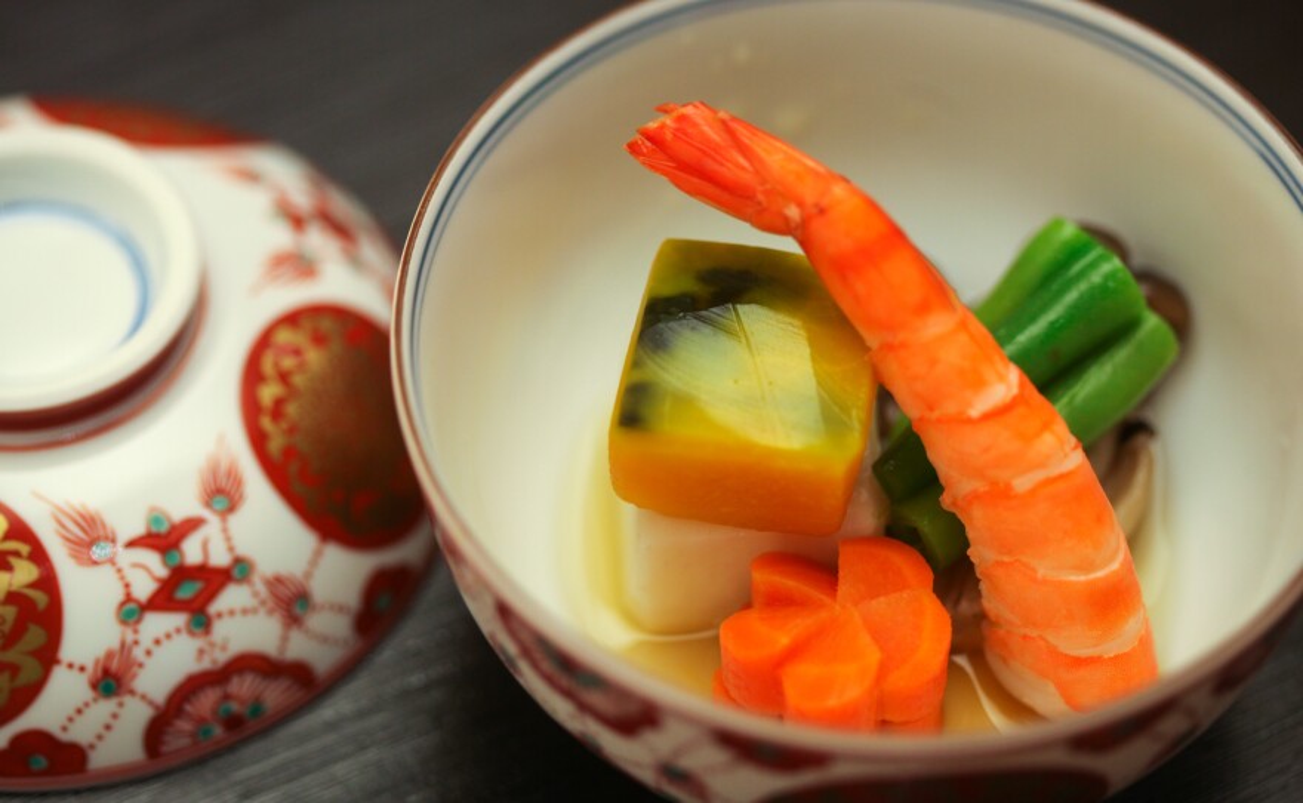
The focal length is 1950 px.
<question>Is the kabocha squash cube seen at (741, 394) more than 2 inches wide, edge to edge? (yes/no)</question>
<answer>no</answer>
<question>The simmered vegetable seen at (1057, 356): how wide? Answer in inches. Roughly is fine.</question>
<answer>about 1 inch</answer>
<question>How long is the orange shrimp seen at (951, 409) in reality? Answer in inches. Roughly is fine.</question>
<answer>about 3 inches</answer>
